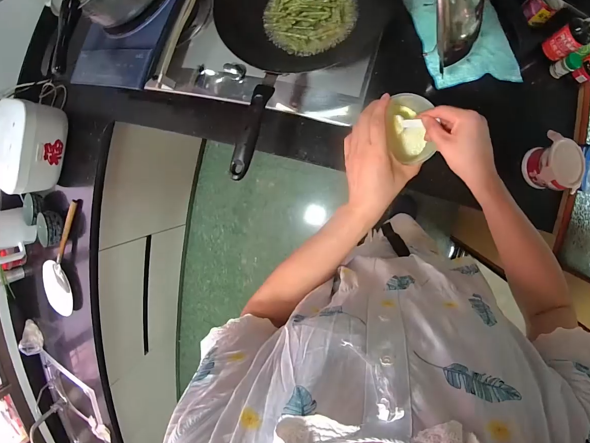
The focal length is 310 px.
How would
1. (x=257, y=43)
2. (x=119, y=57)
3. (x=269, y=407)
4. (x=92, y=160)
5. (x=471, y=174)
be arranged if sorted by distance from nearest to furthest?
(x=269, y=407)
(x=471, y=174)
(x=257, y=43)
(x=119, y=57)
(x=92, y=160)

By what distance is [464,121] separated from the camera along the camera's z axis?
0.330 meters

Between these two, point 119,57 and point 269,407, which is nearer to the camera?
point 269,407

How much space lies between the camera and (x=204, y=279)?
1695mm

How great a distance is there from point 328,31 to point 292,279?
1.639 feet

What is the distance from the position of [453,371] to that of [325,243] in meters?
0.244

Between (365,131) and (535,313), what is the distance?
0.341 m

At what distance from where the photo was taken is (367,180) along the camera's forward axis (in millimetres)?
400

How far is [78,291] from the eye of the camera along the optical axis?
36.73 inches

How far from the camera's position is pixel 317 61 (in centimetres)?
61.2

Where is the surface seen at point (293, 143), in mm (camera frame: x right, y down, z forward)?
(-6, -170, 677)

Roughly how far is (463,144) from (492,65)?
0.412m

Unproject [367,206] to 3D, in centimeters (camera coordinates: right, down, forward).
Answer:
(9.6, -1.9, 40.8)

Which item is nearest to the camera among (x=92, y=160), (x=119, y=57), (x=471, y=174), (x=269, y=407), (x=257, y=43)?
(x=269, y=407)

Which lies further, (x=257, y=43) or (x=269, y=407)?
(x=257, y=43)

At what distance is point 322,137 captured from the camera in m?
0.677

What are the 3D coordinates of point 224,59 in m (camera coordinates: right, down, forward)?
(-0.190, -0.398, 0.694)

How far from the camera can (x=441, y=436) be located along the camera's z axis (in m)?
0.155

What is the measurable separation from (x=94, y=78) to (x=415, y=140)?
772mm

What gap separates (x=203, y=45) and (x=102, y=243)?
0.737 metres

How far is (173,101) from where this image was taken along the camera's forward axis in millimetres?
734

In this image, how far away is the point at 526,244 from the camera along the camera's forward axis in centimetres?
31.4
